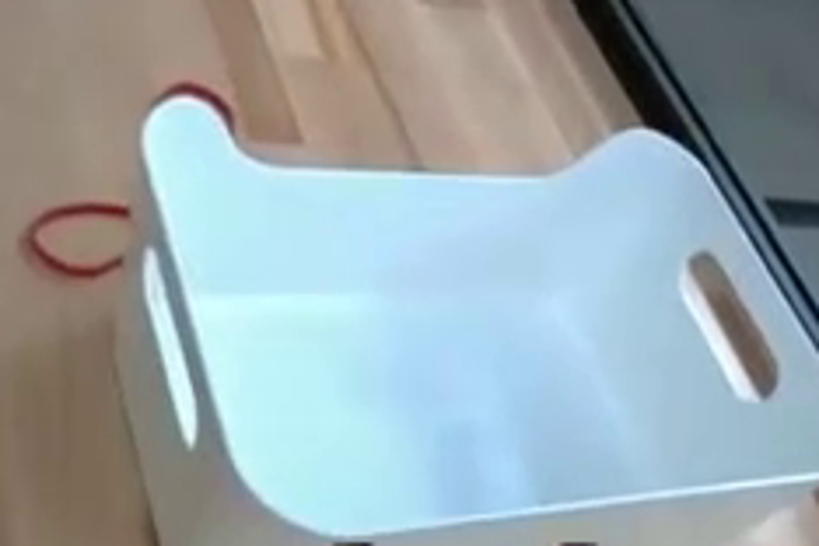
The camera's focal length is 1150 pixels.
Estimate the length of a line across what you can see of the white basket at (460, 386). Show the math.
Physical span ≈ 20.7 cm
Edges: (124, 375), (802, 330)
Span in pixels = sqrt((802 - 124)^2 + (375 - 330)^2) = 679 px
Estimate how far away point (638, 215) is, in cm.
39.7
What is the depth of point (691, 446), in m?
0.39
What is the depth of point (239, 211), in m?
0.35
